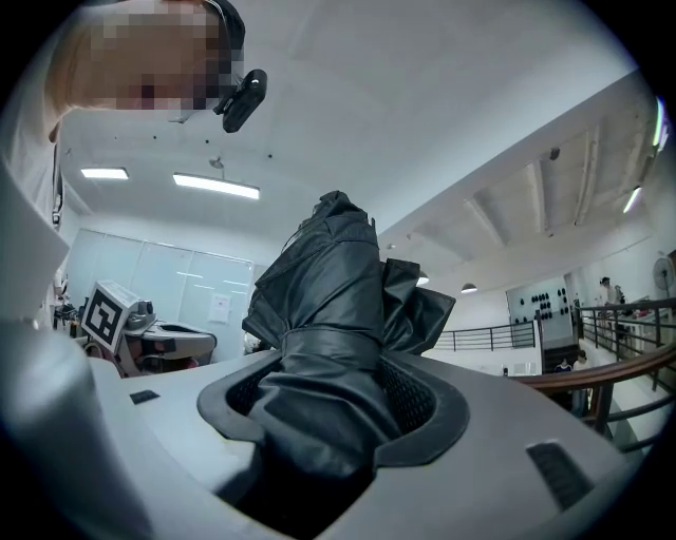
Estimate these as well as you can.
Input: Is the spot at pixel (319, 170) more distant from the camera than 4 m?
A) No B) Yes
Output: A
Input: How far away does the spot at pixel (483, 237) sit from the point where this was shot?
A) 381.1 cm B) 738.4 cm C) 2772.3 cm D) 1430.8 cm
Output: A
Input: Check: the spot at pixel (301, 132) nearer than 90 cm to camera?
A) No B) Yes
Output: A
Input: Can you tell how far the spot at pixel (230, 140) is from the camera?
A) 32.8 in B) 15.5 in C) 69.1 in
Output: C
